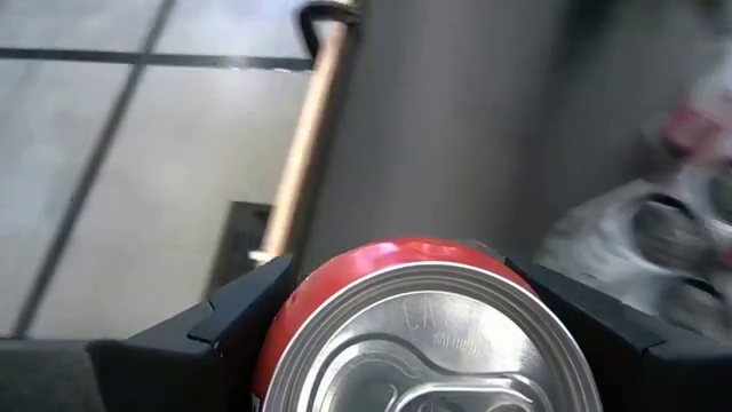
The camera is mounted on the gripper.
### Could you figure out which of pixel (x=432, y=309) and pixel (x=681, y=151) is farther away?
pixel (x=681, y=151)

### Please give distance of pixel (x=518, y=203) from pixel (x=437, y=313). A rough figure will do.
about 16 inches

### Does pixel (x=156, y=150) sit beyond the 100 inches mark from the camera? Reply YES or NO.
NO

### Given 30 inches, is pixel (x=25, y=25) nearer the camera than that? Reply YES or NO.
NO

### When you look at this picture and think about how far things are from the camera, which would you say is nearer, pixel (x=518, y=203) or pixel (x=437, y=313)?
pixel (x=437, y=313)

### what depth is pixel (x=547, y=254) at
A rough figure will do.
about 16 inches

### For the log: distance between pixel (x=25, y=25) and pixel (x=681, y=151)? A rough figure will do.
about 108 inches

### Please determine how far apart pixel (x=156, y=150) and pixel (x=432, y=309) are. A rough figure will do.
about 69 inches

